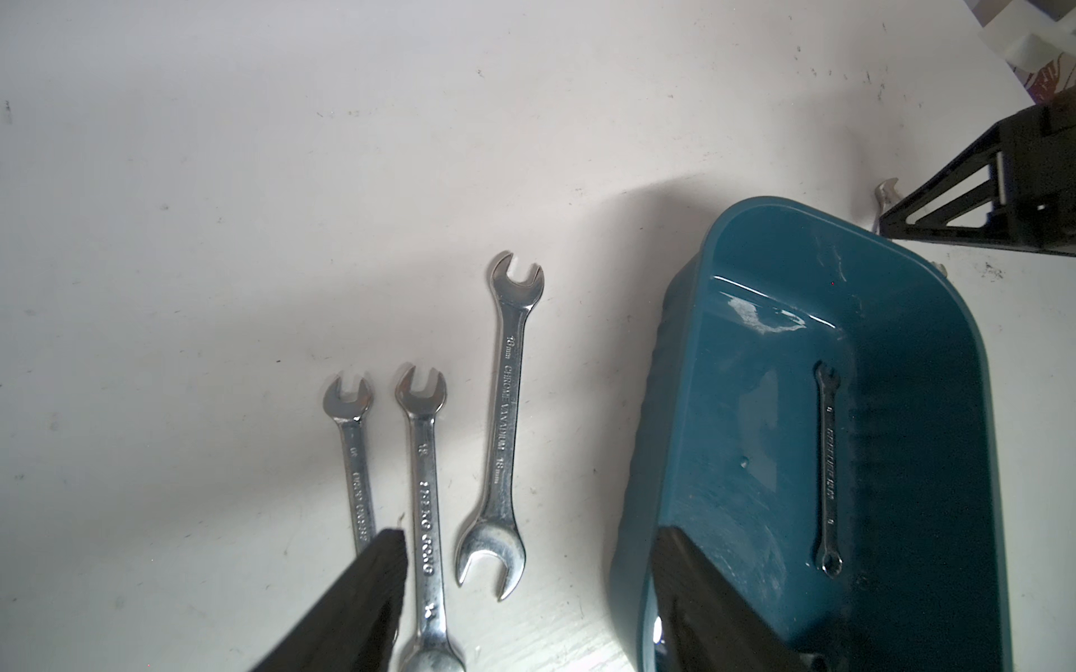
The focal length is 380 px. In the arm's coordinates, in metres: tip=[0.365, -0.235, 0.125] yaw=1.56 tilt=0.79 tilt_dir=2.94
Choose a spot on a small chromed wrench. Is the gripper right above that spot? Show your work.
Small chromed wrench: at (491, 537)
Going straight down, the gripper lands at: (494, 497)
Offset right in the picture ≈ -0.001 m
Offset up in the picture ≈ -0.018 m
Picture right, in the arm's axes = (cos(yaw), sin(yaw)) = (cos(1.56), sin(1.56)) = (0.011, 1.000)
Picture up, in the arm's axes = (-sin(yaw), cos(yaw)) = (-1.000, 0.011)
Move = offset right × picture right + offset up × picture up = -0.001 × (0.011, 1.000) + (-0.018) × (-1.000, 0.011) = (0.018, -0.001) m
Target = tip + move = (0.365, -0.235) + (0.018, -0.001) = (0.383, -0.236) m
Distance to move = √(0.018² + (-0.001)²) = 0.018 m
Lined up (within 0.02 m)? 0.018 < 0.02, so yes
